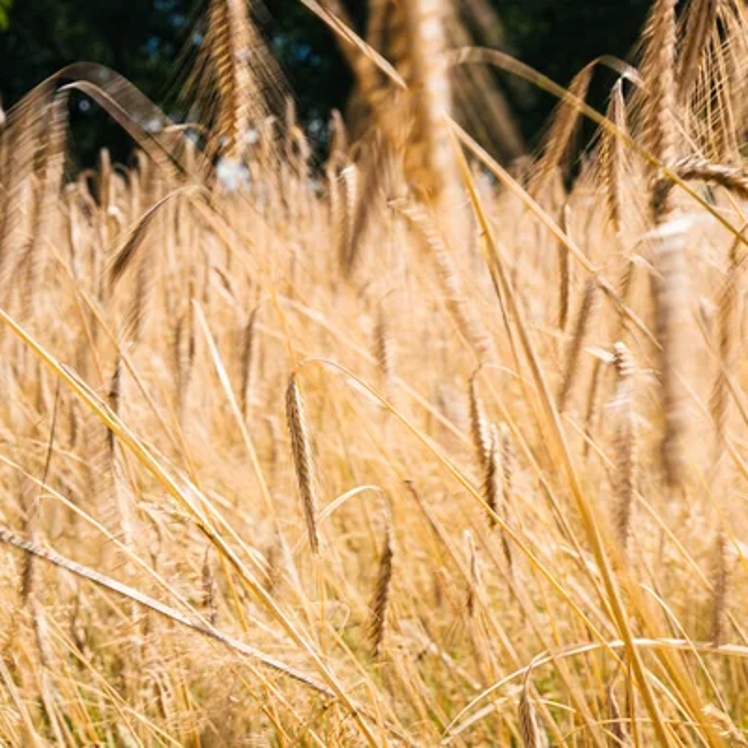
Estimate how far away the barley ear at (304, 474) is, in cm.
153.9
